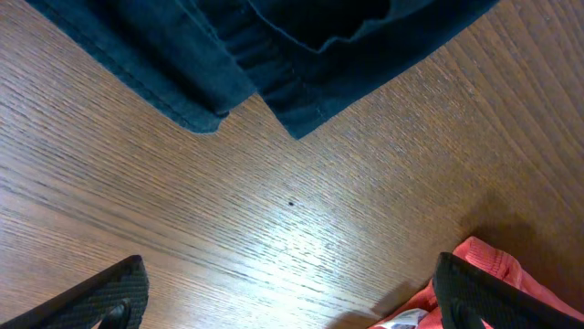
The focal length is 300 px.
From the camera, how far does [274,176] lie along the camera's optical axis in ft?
0.50

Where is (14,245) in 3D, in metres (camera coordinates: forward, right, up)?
(0.151, -0.143, -0.041)

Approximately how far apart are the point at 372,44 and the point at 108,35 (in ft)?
0.24

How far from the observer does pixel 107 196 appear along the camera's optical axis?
145 mm

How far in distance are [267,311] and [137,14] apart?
7.61 inches

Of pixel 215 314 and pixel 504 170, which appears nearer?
pixel 504 170

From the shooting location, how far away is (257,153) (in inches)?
5.68

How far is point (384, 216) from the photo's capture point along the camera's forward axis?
0.582 feet

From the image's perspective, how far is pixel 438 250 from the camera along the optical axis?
0.660 ft

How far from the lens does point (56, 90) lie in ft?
0.39

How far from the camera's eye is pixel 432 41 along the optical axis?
0.267ft

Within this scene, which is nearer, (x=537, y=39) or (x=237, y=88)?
(x=237, y=88)

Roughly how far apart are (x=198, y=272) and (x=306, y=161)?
97 millimetres

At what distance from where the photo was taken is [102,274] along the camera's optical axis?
0.08 metres

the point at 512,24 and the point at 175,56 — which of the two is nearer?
the point at 175,56

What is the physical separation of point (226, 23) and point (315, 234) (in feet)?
0.42

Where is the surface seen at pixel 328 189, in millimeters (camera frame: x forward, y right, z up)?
(161, 19, -13)
